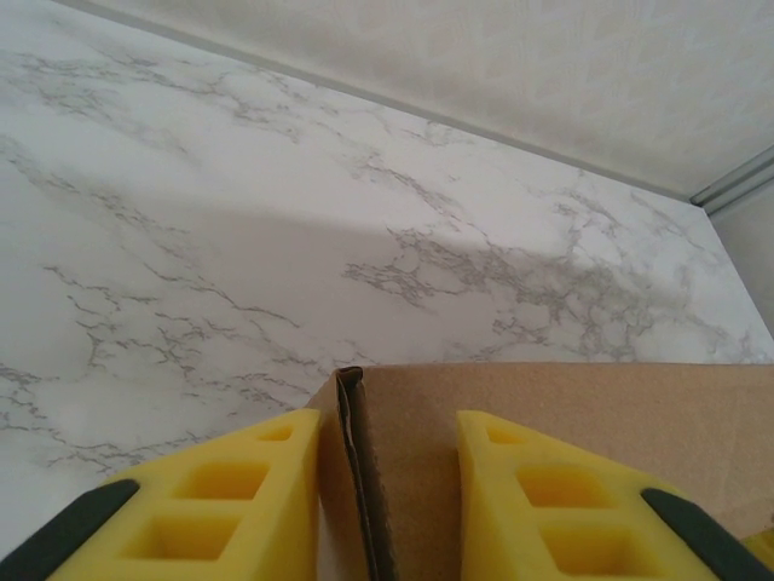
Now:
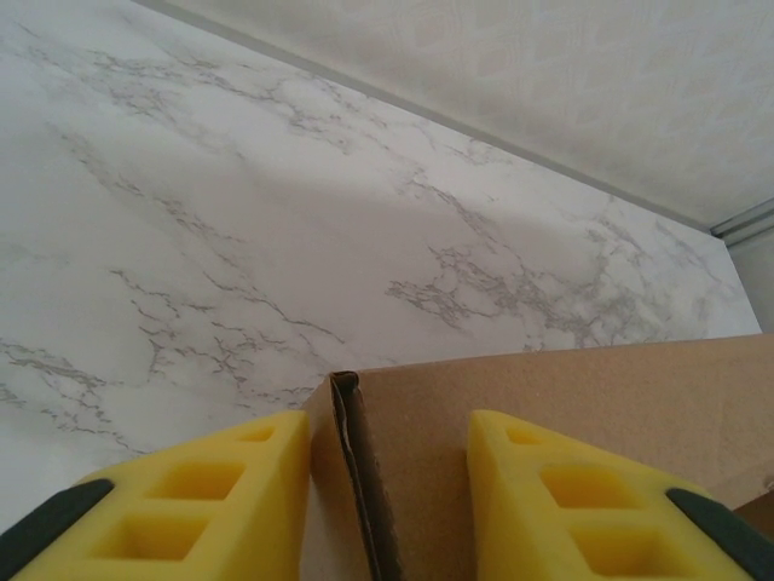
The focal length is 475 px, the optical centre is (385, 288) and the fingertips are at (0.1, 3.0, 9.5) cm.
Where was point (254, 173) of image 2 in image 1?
[198, 166]
